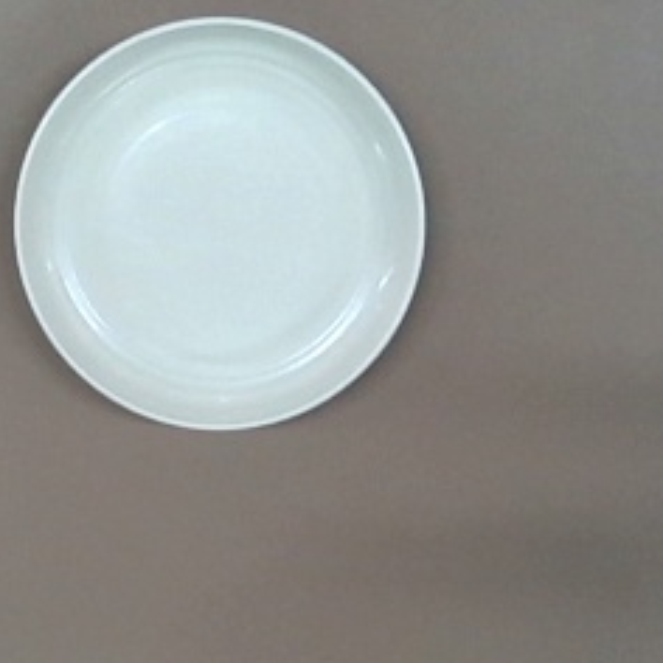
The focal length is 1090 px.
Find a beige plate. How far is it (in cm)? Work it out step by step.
Location: (217, 223)
Opposite edges: (220, 18), (220, 431)
Size in the image = 431 - 18 = 413 px
Actual size ~ 19.9 cm
Depth = focal length * actual size / size in the image = 1090 * 19.9 / 413 = 52.5 cm
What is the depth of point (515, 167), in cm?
53.8
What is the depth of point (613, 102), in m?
0.53
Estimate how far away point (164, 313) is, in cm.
55.4
